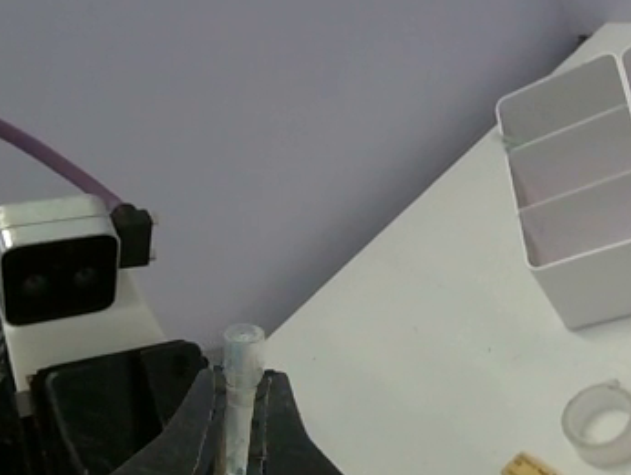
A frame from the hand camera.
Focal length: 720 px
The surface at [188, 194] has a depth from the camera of 781 millimetres.
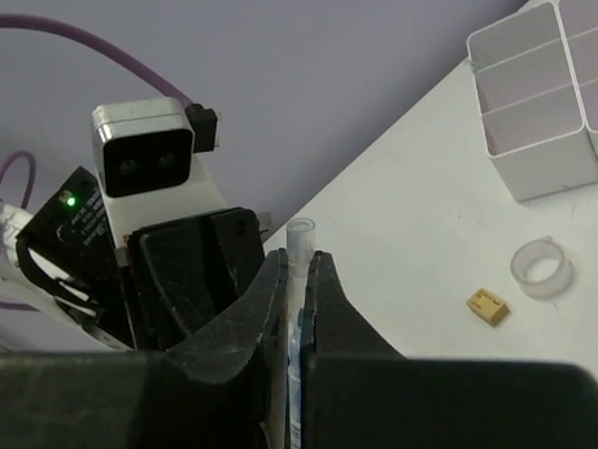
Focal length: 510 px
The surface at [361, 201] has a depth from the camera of 717 millimetres.
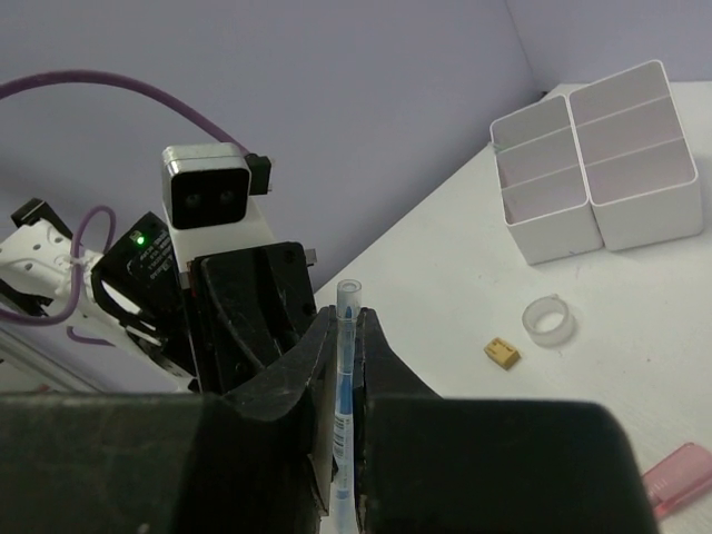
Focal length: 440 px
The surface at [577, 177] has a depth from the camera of 494 millimetres.
